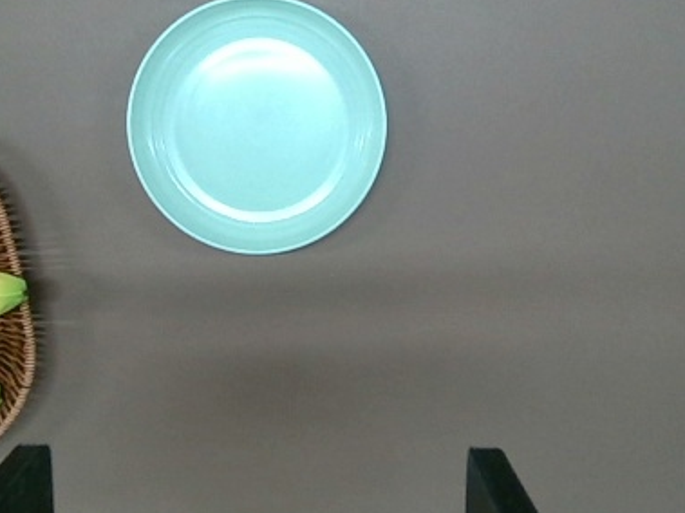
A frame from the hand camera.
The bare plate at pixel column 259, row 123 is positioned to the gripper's left.
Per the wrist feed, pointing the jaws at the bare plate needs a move up.
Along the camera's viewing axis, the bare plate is 21.7 in out.
